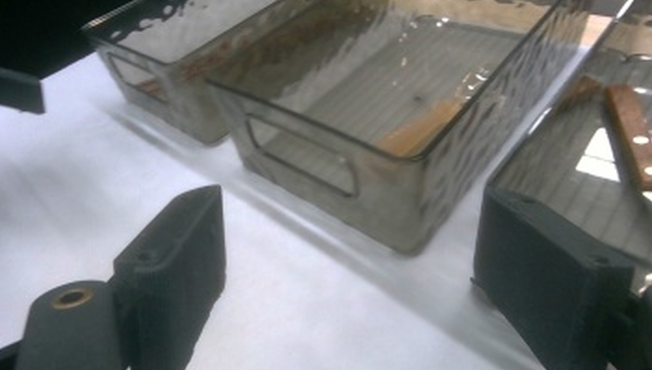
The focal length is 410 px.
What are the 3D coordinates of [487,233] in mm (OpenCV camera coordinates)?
(37, 11, 94)

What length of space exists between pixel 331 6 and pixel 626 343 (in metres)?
0.302

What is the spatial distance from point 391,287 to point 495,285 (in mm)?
130

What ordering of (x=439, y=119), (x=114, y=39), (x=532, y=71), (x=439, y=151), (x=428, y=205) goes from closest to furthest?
(x=439, y=151) < (x=428, y=205) < (x=532, y=71) < (x=439, y=119) < (x=114, y=39)

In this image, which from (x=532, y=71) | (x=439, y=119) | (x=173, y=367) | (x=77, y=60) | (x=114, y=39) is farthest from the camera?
(x=77, y=60)

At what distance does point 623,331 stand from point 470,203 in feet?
0.611

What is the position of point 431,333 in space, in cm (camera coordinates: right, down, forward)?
(5.1, 7.2, 19.7)

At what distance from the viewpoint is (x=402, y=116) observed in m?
0.311

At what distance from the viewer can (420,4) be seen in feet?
1.330

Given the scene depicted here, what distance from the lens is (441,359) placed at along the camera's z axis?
0.188 metres

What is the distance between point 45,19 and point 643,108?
0.625 m

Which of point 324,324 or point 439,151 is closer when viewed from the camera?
point 439,151

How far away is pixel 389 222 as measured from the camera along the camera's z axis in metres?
0.213

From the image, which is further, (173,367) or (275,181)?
(275,181)

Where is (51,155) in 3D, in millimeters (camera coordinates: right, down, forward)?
(-247, -27, 352)

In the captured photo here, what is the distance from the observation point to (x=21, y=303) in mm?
246

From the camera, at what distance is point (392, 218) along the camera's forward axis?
0.209m

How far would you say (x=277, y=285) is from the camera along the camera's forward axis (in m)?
0.228

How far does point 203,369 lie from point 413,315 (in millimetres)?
109

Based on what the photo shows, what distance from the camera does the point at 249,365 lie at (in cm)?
19.9

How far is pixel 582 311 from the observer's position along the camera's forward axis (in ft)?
0.222

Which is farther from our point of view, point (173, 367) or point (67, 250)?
point (67, 250)

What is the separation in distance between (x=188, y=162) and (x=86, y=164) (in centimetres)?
9.6
